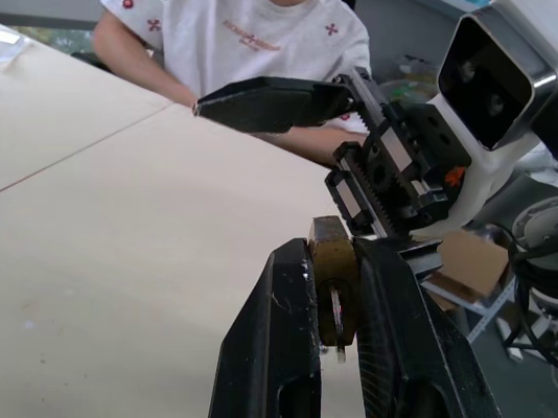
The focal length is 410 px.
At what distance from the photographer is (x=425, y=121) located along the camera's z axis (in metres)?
0.16

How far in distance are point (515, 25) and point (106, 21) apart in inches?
31.42

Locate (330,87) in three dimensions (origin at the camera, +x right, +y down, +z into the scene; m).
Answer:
(0.022, -0.052, 0.178)

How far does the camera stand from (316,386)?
0.06 m

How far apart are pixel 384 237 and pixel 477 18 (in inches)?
3.54

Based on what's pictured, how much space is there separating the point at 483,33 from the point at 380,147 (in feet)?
0.18

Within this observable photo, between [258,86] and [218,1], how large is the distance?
650mm

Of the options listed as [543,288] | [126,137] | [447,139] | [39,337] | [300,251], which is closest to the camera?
[300,251]

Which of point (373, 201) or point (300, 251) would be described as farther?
point (373, 201)

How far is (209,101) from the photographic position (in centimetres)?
15.7

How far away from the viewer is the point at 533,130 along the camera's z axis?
0.459 ft

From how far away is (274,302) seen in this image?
70 mm

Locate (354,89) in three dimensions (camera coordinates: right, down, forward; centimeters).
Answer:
(3.3, -5.2, 18.0)

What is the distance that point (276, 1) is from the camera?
0.73 metres

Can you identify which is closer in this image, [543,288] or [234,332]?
[234,332]

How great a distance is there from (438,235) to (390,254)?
0.327 feet

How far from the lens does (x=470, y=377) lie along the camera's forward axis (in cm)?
5.9

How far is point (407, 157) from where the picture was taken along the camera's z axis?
0.515ft

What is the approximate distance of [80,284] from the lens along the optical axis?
0.27 metres

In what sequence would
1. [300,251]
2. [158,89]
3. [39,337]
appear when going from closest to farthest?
[300,251] < [39,337] < [158,89]

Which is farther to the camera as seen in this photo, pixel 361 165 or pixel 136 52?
pixel 136 52

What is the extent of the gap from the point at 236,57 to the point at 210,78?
6.2cm

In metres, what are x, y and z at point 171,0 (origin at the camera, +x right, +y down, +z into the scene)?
(-0.187, -0.365, 0.730)
